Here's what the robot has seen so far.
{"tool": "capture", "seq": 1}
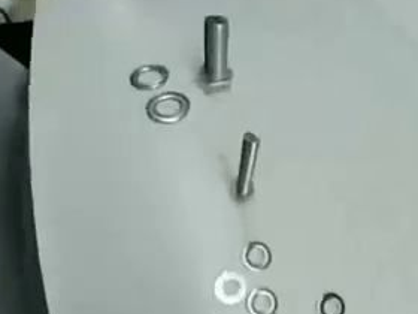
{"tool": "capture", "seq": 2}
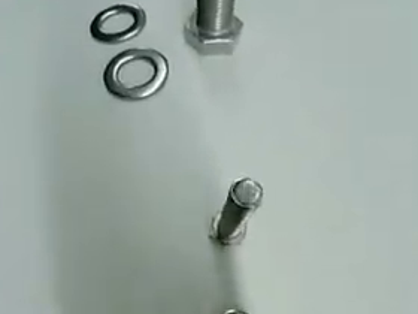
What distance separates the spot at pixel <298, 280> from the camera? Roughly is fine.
By my estimate, the spot at pixel <298, 280> is 140 millimetres from the camera.

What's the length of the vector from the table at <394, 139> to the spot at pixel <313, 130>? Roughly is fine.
Going straight from the table at <394, 139> to the spot at pixel <313, 130> covers 57 millimetres.

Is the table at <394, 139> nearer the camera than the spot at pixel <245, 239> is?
Nope.

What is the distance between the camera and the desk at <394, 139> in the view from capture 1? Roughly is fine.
The camera depth at the desk at <394, 139> in the view from capture 1 is 262 millimetres.

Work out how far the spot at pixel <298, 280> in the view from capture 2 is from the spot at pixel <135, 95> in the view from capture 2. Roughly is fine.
In the real scene, the spot at pixel <298, 280> in the view from capture 2 and the spot at pixel <135, 95> in the view from capture 2 are separated by 129 millimetres, point to point.

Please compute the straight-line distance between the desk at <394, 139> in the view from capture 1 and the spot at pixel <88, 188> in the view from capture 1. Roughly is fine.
The Euclidean distance from the desk at <394, 139> in the view from capture 1 to the spot at pixel <88, 188> in the view from capture 1 measures 270 millimetres.

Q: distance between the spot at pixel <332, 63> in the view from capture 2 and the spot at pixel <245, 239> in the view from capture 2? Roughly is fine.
The segment joining the spot at pixel <332, 63> in the view from capture 2 and the spot at pixel <245, 239> in the view from capture 2 has a length of 128 millimetres.

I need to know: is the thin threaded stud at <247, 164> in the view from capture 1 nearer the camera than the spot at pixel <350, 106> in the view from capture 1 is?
Yep.

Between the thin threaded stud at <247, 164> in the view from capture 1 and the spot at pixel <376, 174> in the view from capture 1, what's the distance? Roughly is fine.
The actual distance between the thin threaded stud at <247, 164> in the view from capture 1 and the spot at pixel <376, 174> in the view from capture 1 is close to 130 millimetres.

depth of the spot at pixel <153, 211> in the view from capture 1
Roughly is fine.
The distance between the lens and the spot at pixel <153, 211> in the view from capture 1 is 214 millimetres.

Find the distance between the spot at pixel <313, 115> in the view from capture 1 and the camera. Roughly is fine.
The spot at pixel <313, 115> in the view from capture 1 appears at a camera distance of 271 millimetres.

